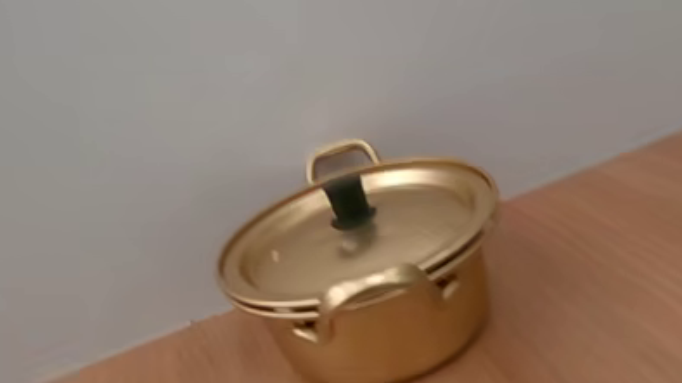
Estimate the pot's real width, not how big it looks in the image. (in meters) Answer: 0.163
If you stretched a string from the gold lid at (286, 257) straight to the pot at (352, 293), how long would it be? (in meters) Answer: 0.100
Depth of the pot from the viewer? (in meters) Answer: 0.301
